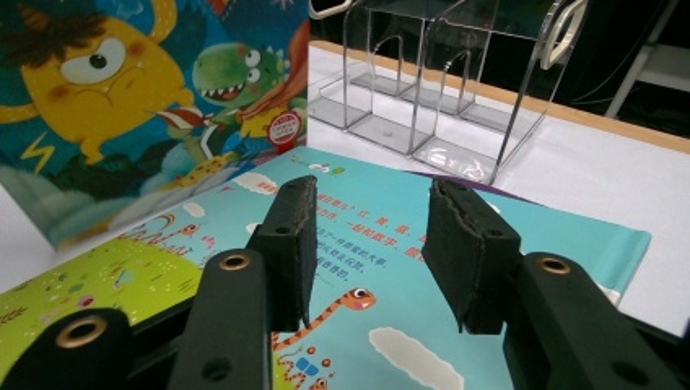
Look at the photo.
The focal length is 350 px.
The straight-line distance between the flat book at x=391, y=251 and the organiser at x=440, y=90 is 20.2 cm.
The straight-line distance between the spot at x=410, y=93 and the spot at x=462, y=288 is 39.0 cm.
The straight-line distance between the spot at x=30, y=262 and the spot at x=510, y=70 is 210.8 cm.
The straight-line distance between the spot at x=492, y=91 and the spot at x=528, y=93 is 23.3 cm.
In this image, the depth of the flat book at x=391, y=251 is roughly 18.2 cm.
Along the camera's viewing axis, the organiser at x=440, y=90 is 32.6 cm out.
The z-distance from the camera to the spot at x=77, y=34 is 19.2 cm.
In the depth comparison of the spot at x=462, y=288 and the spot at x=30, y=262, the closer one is the spot at x=462, y=288.
